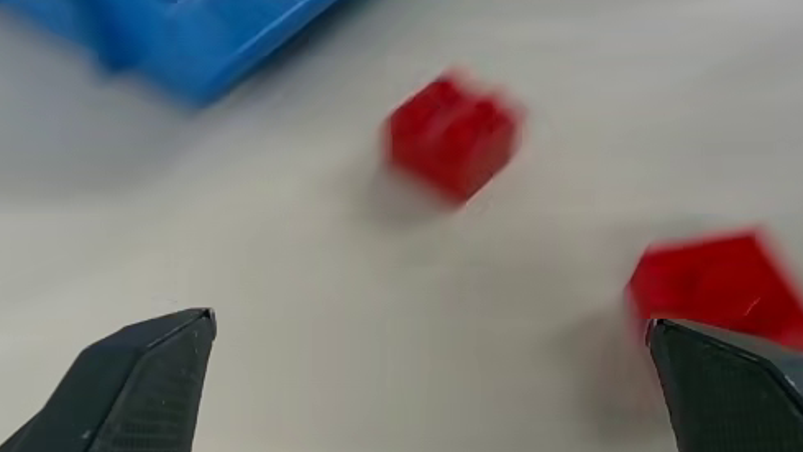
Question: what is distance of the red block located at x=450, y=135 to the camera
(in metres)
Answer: 0.192 m

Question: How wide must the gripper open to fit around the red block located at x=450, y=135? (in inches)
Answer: 1.4 in

